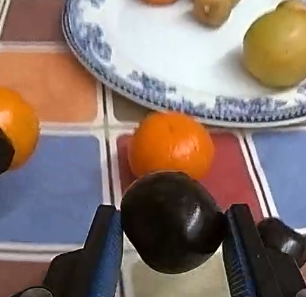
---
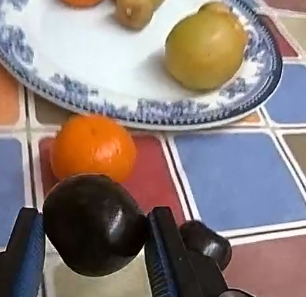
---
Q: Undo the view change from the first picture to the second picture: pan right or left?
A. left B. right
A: A. left
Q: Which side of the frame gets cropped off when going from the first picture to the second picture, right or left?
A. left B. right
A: A. left
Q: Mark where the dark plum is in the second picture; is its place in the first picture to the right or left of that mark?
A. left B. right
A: B. right
